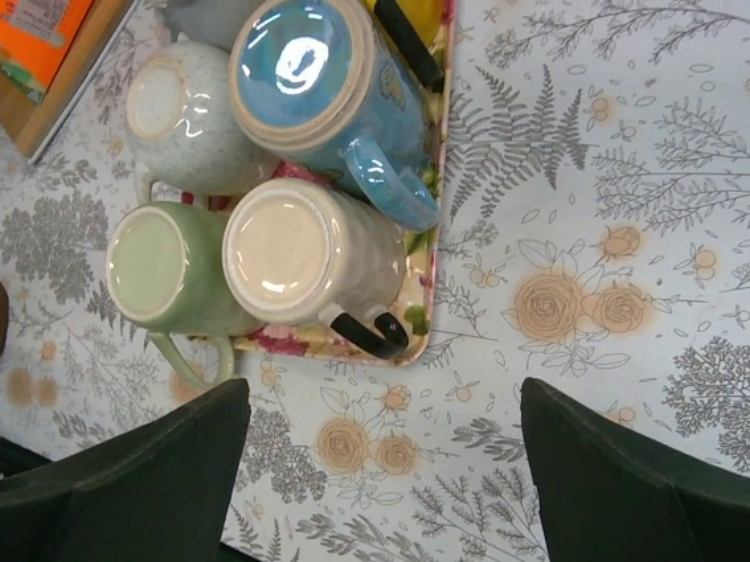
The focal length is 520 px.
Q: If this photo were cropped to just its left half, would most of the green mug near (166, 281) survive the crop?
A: yes
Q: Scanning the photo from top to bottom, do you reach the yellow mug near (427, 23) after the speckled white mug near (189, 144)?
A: no
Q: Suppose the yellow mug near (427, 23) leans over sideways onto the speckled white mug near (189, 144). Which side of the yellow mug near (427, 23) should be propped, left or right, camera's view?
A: left
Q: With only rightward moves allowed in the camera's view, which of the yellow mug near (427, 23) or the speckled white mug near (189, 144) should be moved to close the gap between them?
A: the speckled white mug
